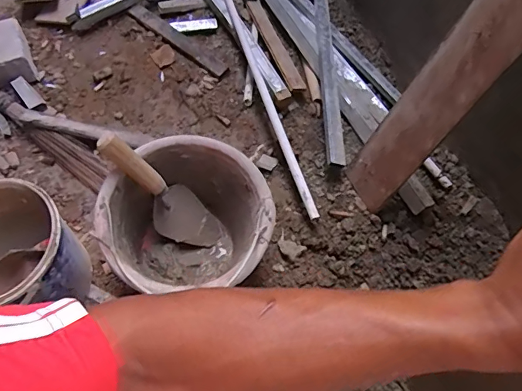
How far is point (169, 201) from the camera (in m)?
0.697
